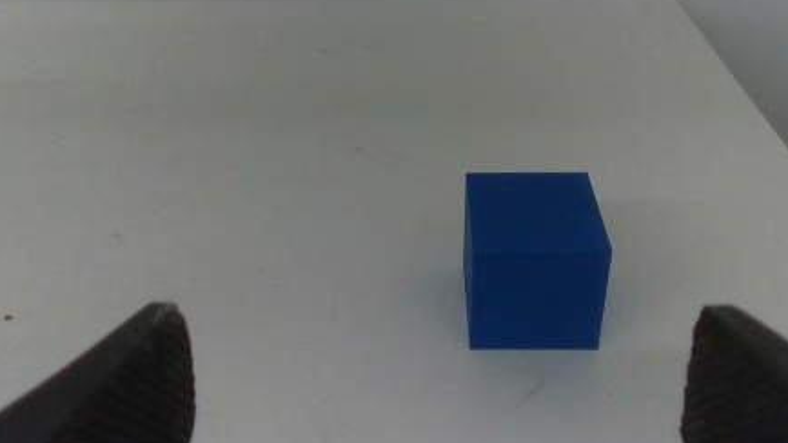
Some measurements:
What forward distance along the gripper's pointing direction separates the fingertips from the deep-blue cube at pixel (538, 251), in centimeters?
16.3 cm more.
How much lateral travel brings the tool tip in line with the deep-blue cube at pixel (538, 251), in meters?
Approximately 0.044 m right.
